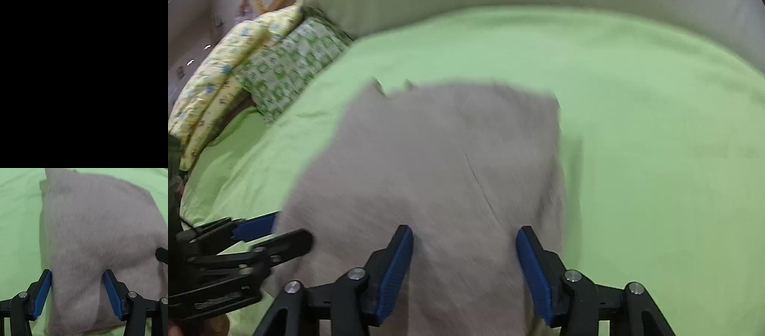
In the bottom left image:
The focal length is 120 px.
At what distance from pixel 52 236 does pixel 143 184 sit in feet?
1.102

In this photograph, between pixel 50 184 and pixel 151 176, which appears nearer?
pixel 50 184

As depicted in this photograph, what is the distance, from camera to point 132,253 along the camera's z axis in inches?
5.16

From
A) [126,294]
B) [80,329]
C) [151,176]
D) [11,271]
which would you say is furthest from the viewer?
[151,176]

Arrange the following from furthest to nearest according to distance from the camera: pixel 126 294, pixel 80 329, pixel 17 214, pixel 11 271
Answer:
pixel 17 214 > pixel 11 271 > pixel 80 329 > pixel 126 294

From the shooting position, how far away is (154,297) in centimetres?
12.8

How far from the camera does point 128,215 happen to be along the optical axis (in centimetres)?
14.7

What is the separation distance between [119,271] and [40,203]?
18.4 centimetres

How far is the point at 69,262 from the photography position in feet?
0.375

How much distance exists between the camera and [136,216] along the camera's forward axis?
0.151 meters

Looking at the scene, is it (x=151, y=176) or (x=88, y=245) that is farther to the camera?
(x=151, y=176)

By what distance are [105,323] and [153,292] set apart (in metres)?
0.073

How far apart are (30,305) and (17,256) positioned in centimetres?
10.3

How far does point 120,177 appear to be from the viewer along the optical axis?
278mm

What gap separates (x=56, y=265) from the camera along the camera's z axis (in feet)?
0.375

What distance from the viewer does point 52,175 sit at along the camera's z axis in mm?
157

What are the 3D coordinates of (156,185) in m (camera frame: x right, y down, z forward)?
(0.265, -0.227, 0.309)

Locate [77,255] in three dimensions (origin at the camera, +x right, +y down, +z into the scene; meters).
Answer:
(-0.006, 0.003, 0.117)

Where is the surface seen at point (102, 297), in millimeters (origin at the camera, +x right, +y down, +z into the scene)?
(20, 48, 115)

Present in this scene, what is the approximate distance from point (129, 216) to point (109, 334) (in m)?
0.161

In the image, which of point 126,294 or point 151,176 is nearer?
point 126,294

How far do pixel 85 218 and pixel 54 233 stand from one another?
4.0cm

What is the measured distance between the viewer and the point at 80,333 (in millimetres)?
112
